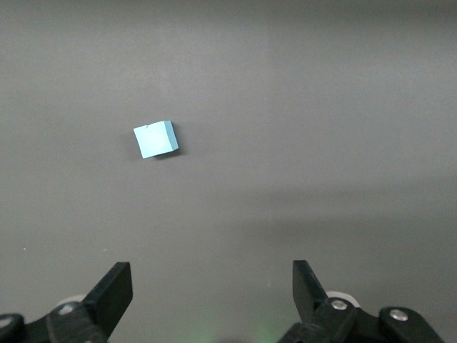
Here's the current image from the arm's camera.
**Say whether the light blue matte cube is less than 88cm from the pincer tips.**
yes

